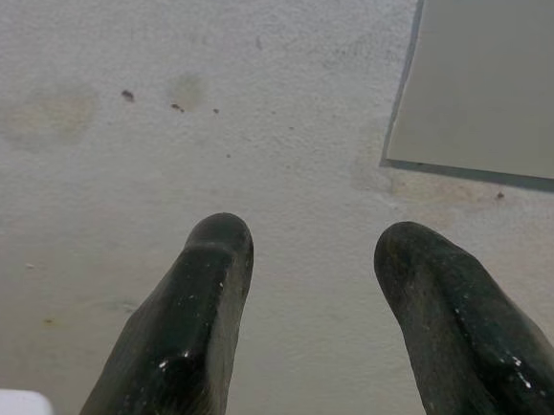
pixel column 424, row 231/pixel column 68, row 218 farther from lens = Pixel column 68, row 218.
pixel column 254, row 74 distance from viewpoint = 9.7 in.
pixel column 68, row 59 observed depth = 9.8 in.
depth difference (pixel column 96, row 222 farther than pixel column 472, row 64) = 2.4 in.
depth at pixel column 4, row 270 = 12.5 in.
